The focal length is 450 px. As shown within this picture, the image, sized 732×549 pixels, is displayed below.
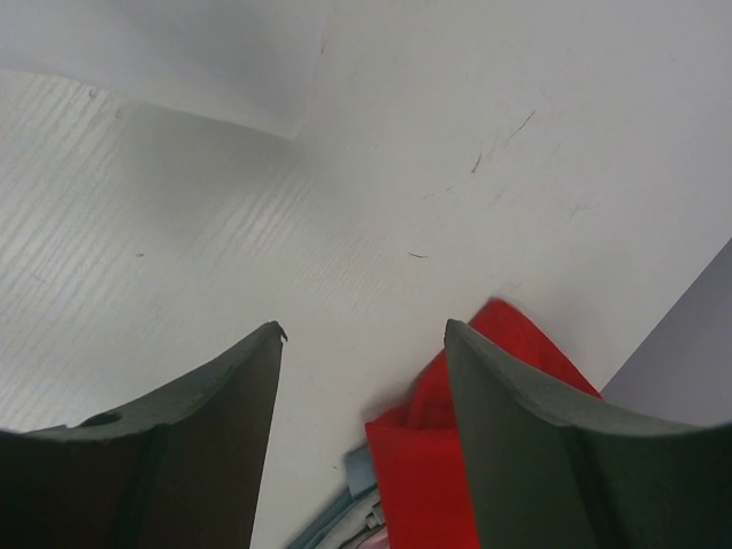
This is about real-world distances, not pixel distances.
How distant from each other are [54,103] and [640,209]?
0.394 m

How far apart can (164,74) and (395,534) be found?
304mm

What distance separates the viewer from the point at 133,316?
0.233 metres

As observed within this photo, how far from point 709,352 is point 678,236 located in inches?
5.47

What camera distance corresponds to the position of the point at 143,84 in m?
0.196

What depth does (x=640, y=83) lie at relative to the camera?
309 mm

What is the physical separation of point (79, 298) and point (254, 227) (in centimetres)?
9.2

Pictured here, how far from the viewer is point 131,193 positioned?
211 mm

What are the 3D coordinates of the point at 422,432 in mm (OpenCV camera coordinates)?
(38, 106, 299)

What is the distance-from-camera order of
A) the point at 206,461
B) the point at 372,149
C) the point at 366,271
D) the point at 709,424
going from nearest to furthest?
the point at 206,461 → the point at 372,149 → the point at 366,271 → the point at 709,424

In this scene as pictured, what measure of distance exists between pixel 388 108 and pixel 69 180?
16.0 cm

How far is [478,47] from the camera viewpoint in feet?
0.828

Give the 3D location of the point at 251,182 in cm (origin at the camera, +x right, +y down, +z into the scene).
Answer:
(-5.9, -4.7, 23.1)

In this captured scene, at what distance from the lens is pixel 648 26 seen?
0.965 feet

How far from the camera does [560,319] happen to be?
37.4 cm

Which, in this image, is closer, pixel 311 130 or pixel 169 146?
pixel 169 146

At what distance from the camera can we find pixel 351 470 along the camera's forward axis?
1.090 feet

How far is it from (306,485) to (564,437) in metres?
0.311

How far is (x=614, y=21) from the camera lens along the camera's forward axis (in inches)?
11.09

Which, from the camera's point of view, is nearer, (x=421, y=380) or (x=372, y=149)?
(x=372, y=149)

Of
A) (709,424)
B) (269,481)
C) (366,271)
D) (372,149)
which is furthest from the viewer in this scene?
(709,424)

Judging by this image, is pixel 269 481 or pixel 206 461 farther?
pixel 269 481

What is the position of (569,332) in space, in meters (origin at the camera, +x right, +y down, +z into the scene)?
(0.176, 0.050, 0.386)
